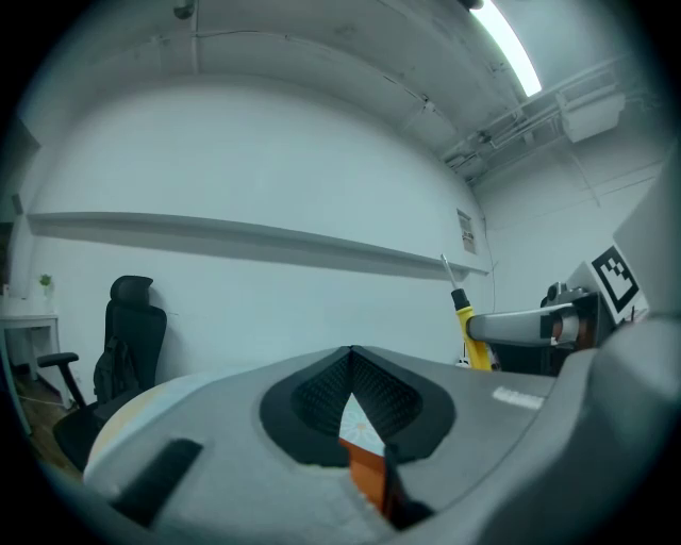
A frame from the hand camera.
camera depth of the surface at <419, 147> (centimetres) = 159.7
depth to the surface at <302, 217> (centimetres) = 86.2
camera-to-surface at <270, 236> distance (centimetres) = 92.0
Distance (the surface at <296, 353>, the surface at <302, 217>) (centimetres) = 79.2
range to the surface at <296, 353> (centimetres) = 86.7
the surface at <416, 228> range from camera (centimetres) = 125.7
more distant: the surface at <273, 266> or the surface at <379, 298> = surface at <379, 298>
